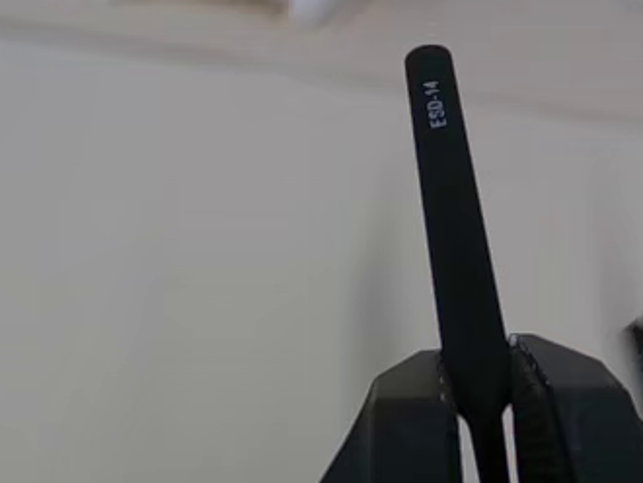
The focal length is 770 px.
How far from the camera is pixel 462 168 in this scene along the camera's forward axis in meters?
0.109

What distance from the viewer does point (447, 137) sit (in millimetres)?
114

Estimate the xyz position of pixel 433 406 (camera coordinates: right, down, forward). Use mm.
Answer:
(11, 16, 75)

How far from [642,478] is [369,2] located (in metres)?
0.267

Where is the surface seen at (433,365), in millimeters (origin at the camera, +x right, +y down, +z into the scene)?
(13, 15, 91)

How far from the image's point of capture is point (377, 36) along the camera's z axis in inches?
11.13

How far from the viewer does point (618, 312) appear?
17.3cm

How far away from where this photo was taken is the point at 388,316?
0.577 ft

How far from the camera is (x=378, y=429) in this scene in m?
0.073

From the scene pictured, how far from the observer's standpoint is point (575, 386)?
7.5cm

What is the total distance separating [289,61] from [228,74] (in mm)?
22

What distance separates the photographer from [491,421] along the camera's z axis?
0.088m

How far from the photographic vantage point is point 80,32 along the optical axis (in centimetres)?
28.5

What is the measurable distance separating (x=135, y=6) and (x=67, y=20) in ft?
0.081

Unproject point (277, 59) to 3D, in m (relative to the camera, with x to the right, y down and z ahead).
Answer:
(-0.014, -0.062, 0.269)
